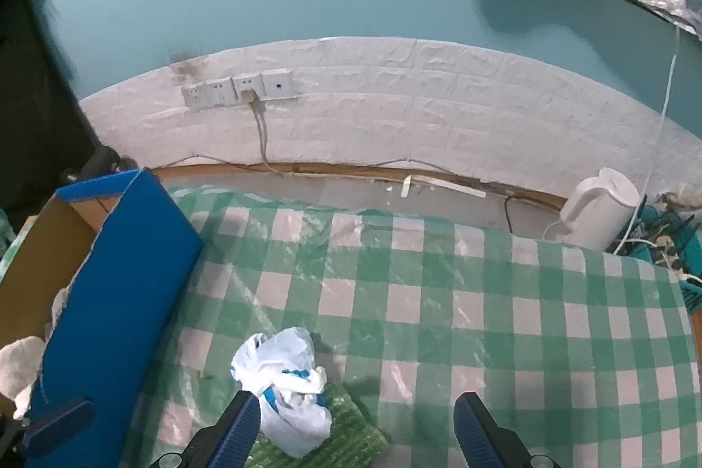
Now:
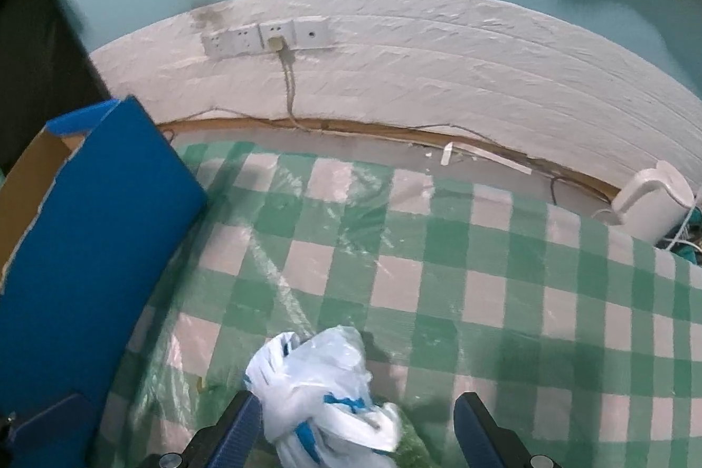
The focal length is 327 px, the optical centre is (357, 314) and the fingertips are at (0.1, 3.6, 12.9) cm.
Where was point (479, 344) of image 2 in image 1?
[402, 338]
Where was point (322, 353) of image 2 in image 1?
[281, 345]
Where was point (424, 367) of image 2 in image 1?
[359, 355]
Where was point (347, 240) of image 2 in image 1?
[300, 269]
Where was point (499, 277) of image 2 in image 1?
[415, 287]
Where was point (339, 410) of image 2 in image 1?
[291, 377]
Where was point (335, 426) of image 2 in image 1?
[287, 386]
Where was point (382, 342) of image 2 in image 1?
[327, 339]
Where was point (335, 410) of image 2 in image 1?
[288, 377]
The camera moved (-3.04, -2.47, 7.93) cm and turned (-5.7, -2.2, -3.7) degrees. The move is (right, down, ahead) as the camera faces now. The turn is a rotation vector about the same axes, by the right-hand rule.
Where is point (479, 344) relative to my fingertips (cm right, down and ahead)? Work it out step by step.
Same point in image 1: (402, 338)
Lens distortion: too large to triangulate
Estimated depth ≈ 19.7 cm
Right of the camera ≈ 7.8 cm
Down from the camera ≈ 1.9 cm
Offset = (right, down, depth) - fingertips = (7.8, 1.9, 19.7) - (0.1, 3.6, 12.9) = (7.7, -1.7, 6.8) cm
Between the fingers? no
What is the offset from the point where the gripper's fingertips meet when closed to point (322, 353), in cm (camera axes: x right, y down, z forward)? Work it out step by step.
Same point in image 1: (281, 345)
Lens distortion: small
Without the rotation = (281, 345) rotated by (5.7, 2.2, 3.7) degrees = (294, 308)
Shift in y = 308 - 353 = -45 px
Pixels from centre = 308 - 314 = -6 px
Depth = (focal length * move down - pixels from centre * move ahead) / shift = (327 * (-2.47) - (-6) * 7.93) / (-45) = (-807.69 - (-47.58)) / (-45) = -760.11 / (-45) = 16.9 cm
Right of the camera = (x - centre x) * depth / focal length = (322 - 357) * 16.9 / 327 = -1.8 cm
Down from the camera = (y - centre y) * depth / focal length = (353 - 314) * 16.9 / 327 = 2.0 cm
Offset = (right, down, depth) - fingertips = (-1.8, 2.0, 16.9) - (0.1, 3.6, 12.9) = (-1.9, -1.6, 4.0) cm
Between the fingers? no
